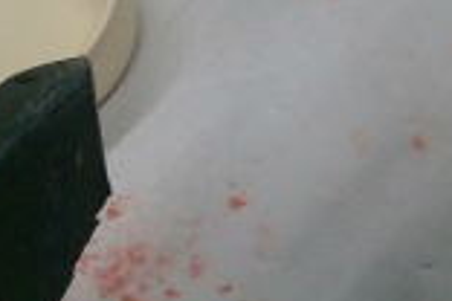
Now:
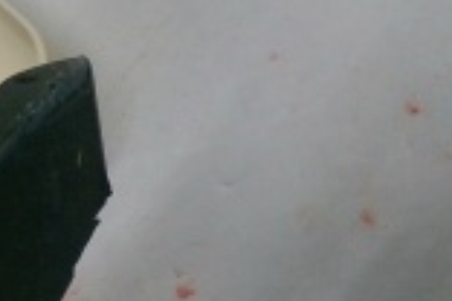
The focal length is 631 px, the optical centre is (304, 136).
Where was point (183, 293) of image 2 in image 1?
[236, 203]
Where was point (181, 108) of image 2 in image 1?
[239, 37]
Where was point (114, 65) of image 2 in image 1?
out of view
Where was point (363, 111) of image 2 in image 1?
[418, 47]
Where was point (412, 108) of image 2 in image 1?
out of view
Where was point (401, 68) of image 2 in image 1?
out of view
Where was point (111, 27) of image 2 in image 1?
out of view
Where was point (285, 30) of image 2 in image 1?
out of view
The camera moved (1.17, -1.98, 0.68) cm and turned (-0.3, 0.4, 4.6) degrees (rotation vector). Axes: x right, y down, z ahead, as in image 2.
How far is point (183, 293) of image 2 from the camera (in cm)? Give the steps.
Same point in image 1: (236, 203)
Lens distortion: small
Without the rotation = (236, 203) rotated by (0.3, -0.4, -4.6) degrees = (237, 205)
Parallax in y = 205 - 293 = -88 px
Pixels from centre = 205 - 136 = 69 px
Depth = (focal length · move down - pixels from centre · move ahead) / parallax = (631 · (-1.98) - 69 · 0.68) / (-88) = (-1249.38 - 46.92) / (-88) = -1296.3 / (-88) = 14.7 cm
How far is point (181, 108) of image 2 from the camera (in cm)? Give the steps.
Same point in image 1: (239, 37)
Lens distortion: small
Without the rotation = (239, 37) rotated by (0.3, -0.4, -4.6) degrees = (227, 39)
Parallax in y = 39 - 108 = -69 px
Pixels from centre = 39 - 136 = -97 px
Depth = (focal length · move down - pixels from centre · move ahead) / parallax = (631 · (-1.98) - (-97) · 0.68) / (-69) = (-1249.38 - (-65.96)) / (-69) = -1183.42 / (-69) = 17.2 cm
